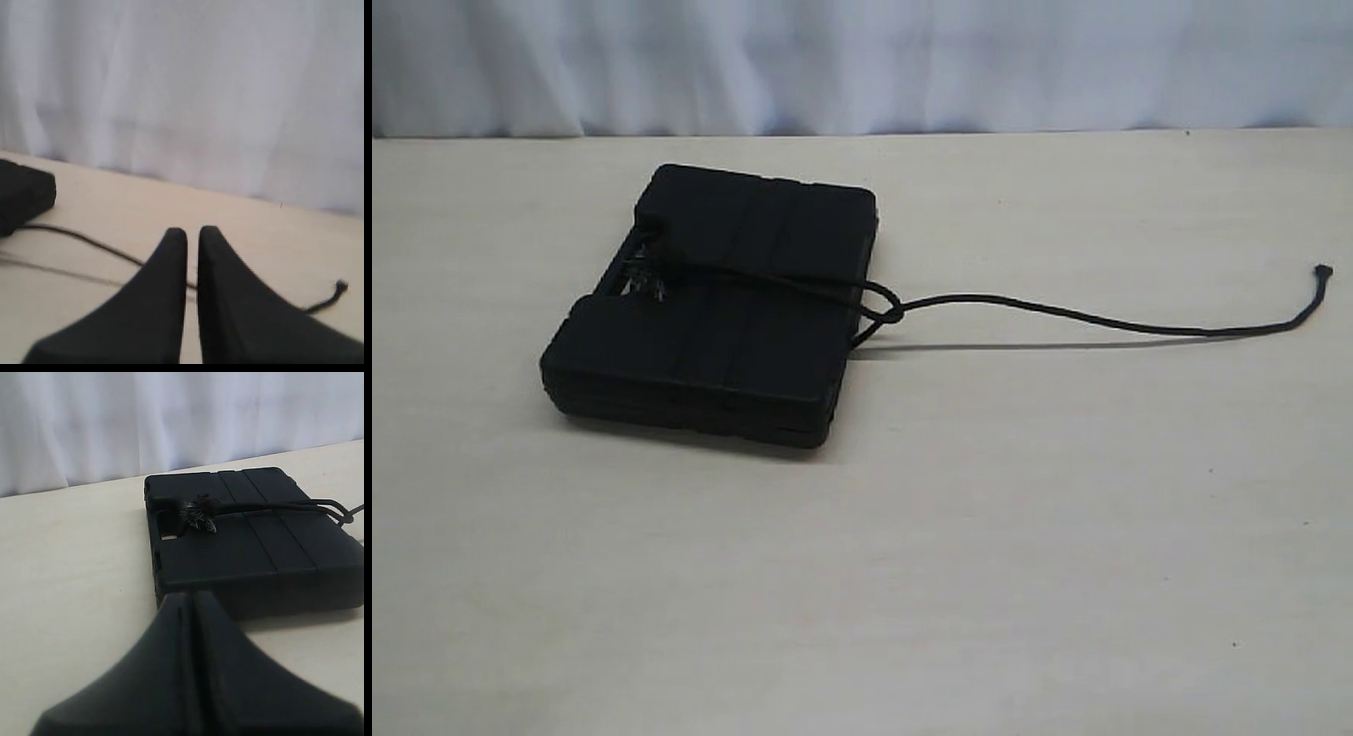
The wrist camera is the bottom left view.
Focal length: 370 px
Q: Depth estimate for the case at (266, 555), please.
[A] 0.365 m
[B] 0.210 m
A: [A]
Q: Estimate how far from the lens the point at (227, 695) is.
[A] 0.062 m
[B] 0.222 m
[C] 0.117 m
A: [A]
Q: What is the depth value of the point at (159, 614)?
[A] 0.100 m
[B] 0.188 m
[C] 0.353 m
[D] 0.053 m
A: [A]
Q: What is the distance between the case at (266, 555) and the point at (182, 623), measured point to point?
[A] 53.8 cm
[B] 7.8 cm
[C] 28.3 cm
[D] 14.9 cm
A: [C]
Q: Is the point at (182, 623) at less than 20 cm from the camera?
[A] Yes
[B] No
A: [A]
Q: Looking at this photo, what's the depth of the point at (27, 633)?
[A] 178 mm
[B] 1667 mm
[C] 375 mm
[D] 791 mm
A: [C]
